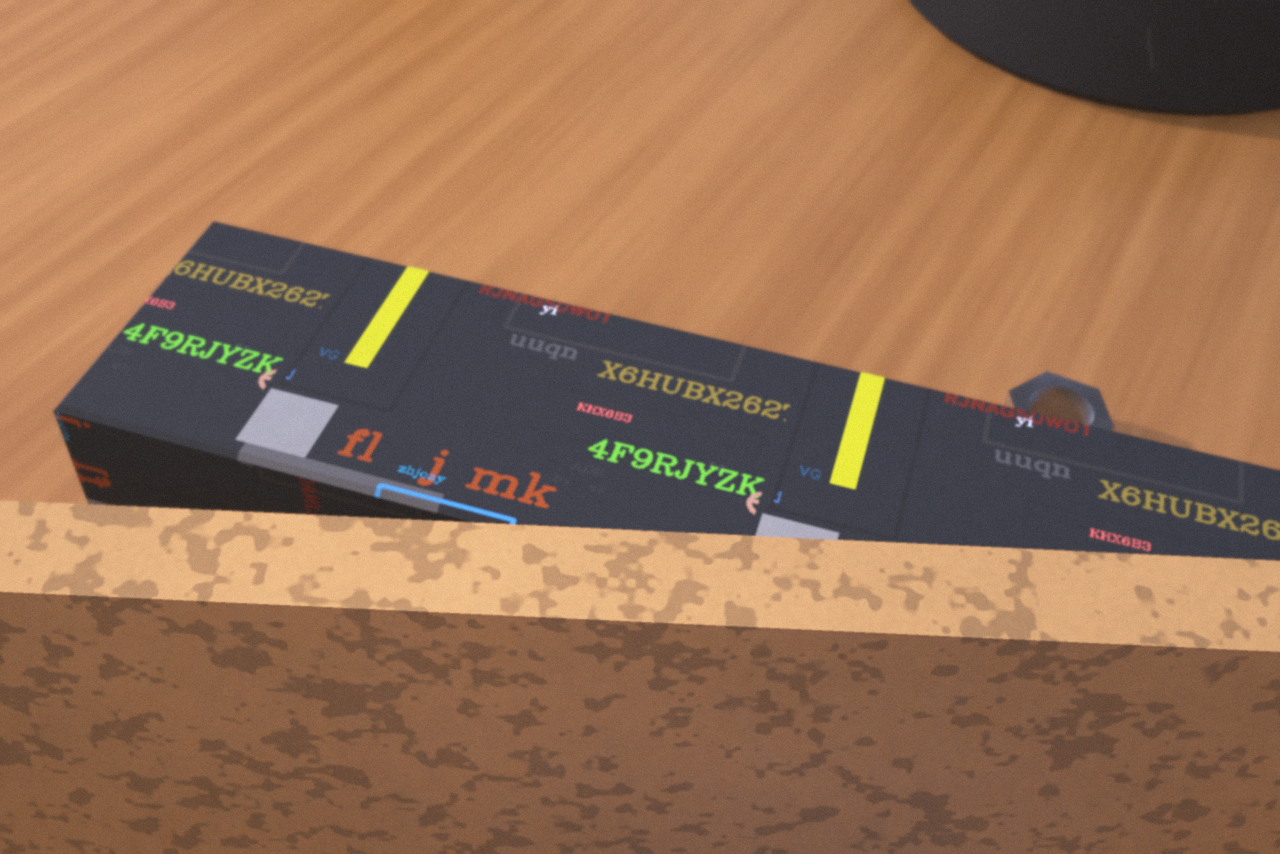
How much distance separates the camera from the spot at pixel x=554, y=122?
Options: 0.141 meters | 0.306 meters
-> 0.306 meters
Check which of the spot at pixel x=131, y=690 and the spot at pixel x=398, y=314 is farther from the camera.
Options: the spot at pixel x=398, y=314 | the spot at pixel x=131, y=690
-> the spot at pixel x=398, y=314
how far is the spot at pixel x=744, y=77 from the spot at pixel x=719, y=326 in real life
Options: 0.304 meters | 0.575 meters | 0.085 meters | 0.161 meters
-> 0.085 meters
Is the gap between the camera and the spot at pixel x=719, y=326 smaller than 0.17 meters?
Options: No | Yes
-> No
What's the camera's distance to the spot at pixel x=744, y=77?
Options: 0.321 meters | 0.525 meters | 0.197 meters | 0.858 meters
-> 0.321 meters
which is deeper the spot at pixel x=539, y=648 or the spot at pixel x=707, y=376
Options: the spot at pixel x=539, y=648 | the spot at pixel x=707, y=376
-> the spot at pixel x=707, y=376
